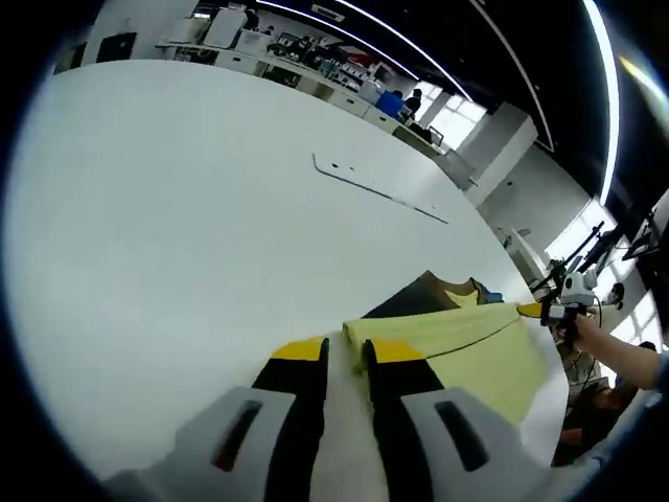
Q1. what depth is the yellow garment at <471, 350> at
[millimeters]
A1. 162 mm

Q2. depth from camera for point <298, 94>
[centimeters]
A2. 58.6 cm

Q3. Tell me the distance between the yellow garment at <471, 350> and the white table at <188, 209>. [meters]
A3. 0.263 m

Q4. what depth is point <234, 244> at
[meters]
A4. 0.134 m

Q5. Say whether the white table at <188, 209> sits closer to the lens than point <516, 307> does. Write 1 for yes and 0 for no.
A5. 1

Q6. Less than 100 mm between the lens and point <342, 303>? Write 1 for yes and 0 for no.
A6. 0

